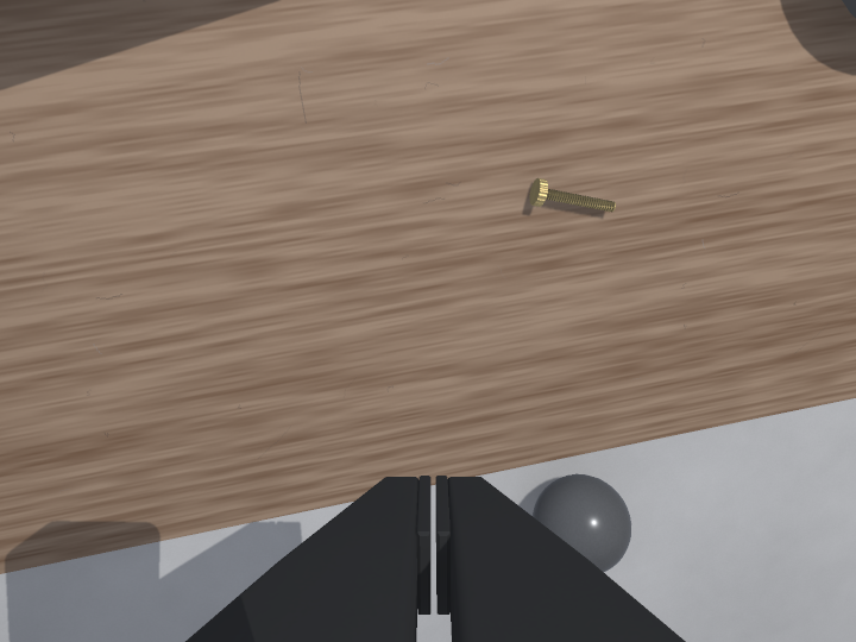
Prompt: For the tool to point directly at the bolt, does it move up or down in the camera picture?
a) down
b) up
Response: b

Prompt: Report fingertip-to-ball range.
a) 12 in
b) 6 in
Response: b

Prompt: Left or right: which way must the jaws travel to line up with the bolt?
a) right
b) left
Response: a

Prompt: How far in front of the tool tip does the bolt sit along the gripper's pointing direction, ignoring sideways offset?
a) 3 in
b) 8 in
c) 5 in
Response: c

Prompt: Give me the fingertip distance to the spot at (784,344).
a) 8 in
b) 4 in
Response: a

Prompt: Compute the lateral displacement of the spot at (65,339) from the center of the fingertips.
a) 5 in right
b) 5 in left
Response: b

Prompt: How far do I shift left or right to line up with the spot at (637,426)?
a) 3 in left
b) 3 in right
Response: b

